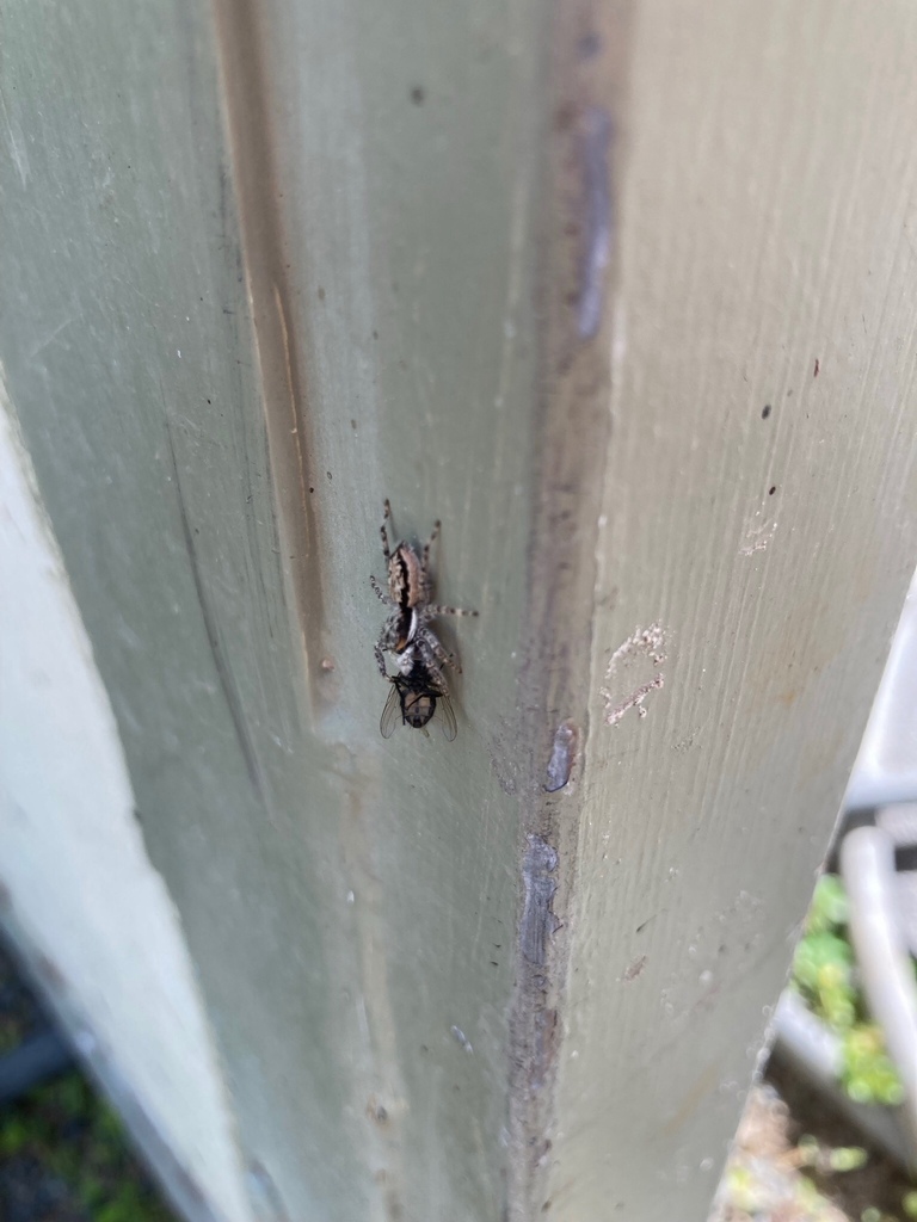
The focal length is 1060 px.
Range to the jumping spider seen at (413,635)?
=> 9cm
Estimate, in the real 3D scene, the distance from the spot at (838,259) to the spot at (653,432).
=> 2cm
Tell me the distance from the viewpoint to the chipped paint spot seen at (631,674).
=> 9cm
